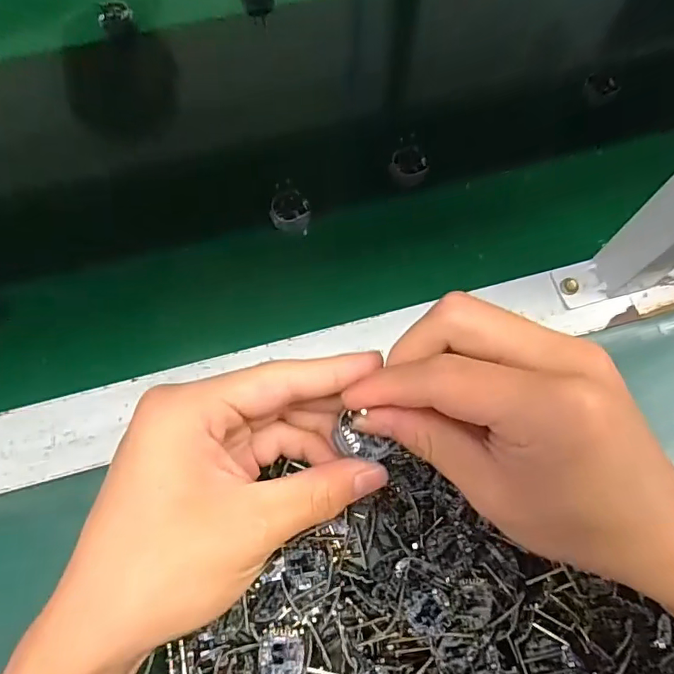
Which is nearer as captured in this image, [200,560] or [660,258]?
[200,560]

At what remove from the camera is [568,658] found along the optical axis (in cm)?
25.5

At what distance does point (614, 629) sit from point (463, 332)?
0.199 m

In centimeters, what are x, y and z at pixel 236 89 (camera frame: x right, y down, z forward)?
(-17.2, -42.4, 88.3)

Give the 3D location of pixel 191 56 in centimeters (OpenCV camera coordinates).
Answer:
(-26.4, -50.8, 93.3)

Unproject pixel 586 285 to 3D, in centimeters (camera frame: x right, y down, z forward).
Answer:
(17.0, -3.5, 35.1)

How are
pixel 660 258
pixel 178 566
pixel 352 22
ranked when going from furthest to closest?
pixel 352 22
pixel 660 258
pixel 178 566

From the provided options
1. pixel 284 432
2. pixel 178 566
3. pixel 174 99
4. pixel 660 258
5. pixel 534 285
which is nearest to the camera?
pixel 178 566

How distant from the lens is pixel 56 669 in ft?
0.537

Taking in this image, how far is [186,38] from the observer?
0.913 metres

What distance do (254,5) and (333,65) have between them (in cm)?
41.8

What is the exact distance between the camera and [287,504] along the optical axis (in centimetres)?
18.0

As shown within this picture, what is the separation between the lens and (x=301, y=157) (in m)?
0.930

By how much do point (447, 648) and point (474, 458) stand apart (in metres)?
0.128

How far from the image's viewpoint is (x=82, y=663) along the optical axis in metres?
0.161

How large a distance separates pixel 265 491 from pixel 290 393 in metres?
0.036

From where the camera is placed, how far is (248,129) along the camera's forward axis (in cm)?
91.2

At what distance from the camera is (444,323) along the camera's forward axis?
0.604ft

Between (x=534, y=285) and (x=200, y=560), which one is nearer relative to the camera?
(x=200, y=560)

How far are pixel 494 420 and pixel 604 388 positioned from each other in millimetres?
34

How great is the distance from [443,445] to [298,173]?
0.830 metres

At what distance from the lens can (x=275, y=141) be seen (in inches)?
36.31

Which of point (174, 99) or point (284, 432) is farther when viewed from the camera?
point (174, 99)
